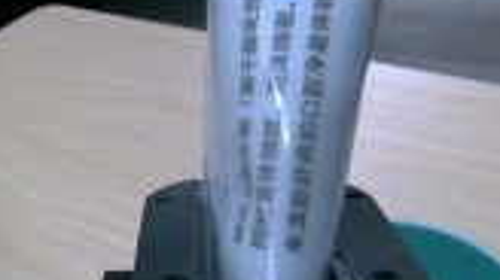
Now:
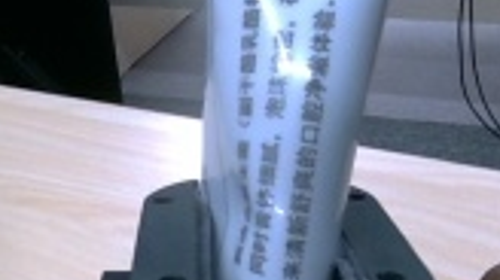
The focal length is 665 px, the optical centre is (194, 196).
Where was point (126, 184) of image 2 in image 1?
hidden
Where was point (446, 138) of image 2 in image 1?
out of view
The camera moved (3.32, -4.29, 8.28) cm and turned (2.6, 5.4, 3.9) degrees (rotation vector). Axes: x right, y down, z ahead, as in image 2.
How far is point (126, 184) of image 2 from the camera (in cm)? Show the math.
Same point in image 1: hidden, so can't triangulate
Depth by eye ≈ 41.1 cm
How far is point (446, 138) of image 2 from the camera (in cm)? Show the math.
Same point in image 1: out of view, so can't triangulate
Depth by eye ≈ 159.0 cm
